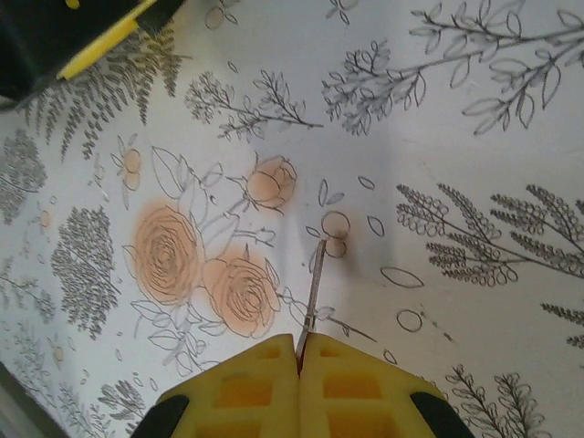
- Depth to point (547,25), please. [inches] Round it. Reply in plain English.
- 3 in from the camera.
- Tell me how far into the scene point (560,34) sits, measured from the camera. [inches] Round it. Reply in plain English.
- Its depth is about 3 in.
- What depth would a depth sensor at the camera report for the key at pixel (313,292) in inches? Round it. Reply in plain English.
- 4 in from the camera.
